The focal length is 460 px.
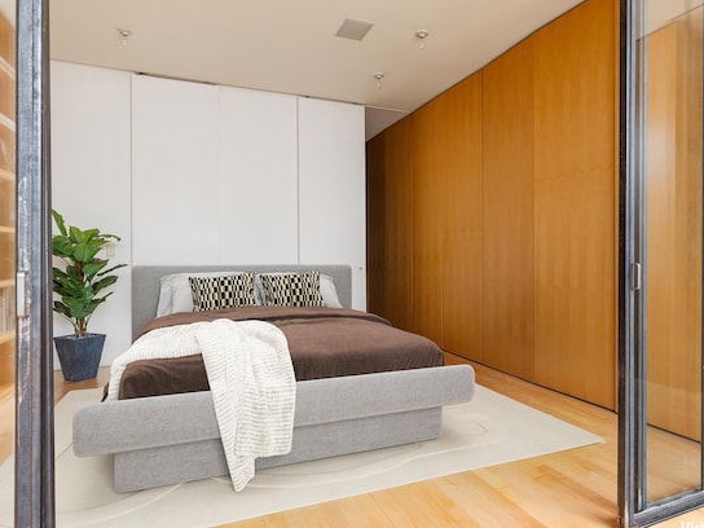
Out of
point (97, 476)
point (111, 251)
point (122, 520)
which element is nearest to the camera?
point (122, 520)

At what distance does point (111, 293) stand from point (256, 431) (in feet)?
8.95

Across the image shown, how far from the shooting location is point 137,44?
372 centimetres

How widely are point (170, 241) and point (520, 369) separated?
10.8 ft

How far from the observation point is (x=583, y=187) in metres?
3.11

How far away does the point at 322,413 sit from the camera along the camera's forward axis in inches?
86.2

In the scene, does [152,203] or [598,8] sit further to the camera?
[152,203]

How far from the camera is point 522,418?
280 centimetres

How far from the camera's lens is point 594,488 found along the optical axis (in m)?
1.95

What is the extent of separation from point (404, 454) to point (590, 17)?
9.83 feet

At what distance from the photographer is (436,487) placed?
1987mm

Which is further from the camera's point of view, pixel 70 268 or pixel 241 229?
pixel 241 229

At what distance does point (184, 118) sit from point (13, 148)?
3501mm

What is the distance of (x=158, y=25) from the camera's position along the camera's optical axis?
3.42 m

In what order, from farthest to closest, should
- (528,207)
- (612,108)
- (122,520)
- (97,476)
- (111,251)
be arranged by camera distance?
1. (111,251)
2. (528,207)
3. (612,108)
4. (97,476)
5. (122,520)

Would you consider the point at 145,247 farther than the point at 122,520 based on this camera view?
Yes

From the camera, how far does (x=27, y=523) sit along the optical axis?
117cm

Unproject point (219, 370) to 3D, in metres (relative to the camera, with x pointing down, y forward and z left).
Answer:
(0.48, 2.11, 0.59)

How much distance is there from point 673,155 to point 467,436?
5.55 feet

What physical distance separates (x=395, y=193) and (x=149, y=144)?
2851 mm

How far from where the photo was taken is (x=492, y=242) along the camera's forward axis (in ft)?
13.3

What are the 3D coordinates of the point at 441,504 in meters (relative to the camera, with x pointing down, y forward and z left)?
(0.97, 1.85, -0.36)

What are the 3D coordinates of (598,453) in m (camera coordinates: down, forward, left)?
(0.96, 2.29, -1.25)
